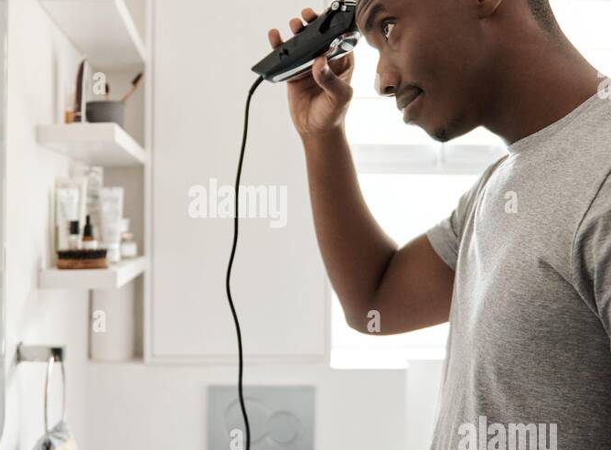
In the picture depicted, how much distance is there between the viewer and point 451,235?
796mm

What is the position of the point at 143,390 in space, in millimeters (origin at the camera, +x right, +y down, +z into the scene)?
(-396, 401, 1438)

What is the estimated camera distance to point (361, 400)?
1.49 meters

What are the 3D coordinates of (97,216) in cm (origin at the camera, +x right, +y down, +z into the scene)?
(-41, -2, 117)

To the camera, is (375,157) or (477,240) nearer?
(477,240)

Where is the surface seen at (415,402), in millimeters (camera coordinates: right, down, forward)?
(279, 462, 1610)

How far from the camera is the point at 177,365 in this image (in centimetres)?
145

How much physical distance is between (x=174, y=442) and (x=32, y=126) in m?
0.85

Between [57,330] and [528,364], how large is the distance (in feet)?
2.94

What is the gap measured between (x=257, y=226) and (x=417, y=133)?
53 cm

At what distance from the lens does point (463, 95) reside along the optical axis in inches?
25.4

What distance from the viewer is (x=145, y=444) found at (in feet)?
4.68

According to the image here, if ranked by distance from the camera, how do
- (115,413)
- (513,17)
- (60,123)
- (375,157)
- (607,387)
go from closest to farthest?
(607,387), (513,17), (60,123), (115,413), (375,157)

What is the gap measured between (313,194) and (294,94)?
0.14 m

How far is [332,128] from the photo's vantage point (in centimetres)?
86

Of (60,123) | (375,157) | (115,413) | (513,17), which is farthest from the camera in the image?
(375,157)

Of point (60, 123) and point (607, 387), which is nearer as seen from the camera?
point (607, 387)

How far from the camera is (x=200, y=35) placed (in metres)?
1.47

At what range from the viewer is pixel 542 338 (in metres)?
0.53

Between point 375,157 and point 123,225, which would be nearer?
point 123,225

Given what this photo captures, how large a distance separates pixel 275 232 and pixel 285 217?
1.8 inches

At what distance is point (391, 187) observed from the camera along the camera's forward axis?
1725mm

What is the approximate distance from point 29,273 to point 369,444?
0.93 metres
